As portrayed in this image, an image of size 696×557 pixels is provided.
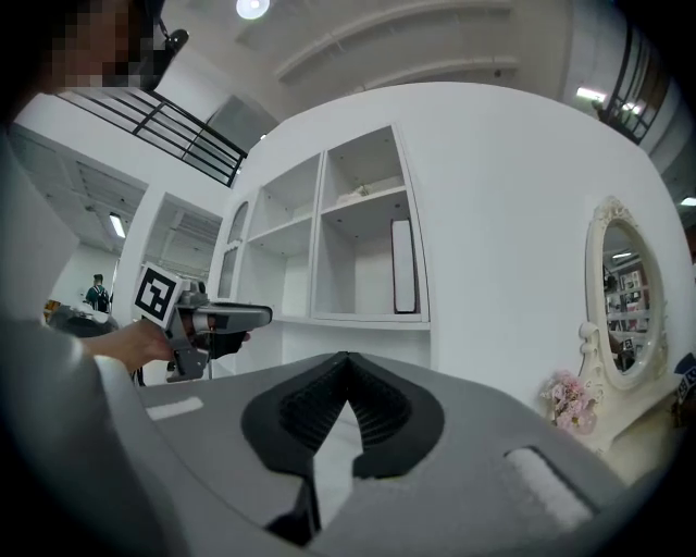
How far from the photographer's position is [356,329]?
23.79 inches

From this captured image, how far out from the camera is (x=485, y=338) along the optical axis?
37.6cm

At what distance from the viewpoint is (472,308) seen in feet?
1.35

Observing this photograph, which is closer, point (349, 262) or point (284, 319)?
point (284, 319)

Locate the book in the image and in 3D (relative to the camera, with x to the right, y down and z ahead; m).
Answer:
[405, 265], at (0.122, -0.020, 0.342)

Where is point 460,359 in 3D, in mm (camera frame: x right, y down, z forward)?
(328, 247, 395)

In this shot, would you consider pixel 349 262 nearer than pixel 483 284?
No

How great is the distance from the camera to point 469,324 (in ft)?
1.33

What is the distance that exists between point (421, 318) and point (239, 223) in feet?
2.98

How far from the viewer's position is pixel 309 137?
1.08 meters

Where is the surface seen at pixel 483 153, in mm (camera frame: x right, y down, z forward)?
(557, -501, 468)

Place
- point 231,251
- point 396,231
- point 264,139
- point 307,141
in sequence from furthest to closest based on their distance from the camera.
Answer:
point 264,139
point 307,141
point 231,251
point 396,231

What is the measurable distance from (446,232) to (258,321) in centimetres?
57.1

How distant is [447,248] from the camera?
47.9 centimetres

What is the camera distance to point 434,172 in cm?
54.8

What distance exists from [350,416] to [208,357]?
578 millimetres

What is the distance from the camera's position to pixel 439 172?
0.54 m

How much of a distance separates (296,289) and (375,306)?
40.4cm
